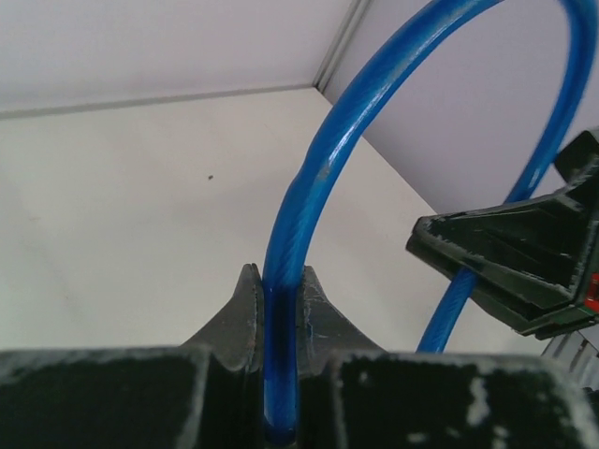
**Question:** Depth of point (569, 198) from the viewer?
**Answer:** approx. 23.0 cm

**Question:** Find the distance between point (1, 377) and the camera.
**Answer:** approx. 3.3 cm

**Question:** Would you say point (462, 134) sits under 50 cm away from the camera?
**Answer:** no

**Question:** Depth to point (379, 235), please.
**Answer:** approx. 70.3 cm

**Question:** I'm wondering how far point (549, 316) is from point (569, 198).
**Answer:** approx. 6.8 cm

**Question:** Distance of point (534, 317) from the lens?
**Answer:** approx. 22.6 cm

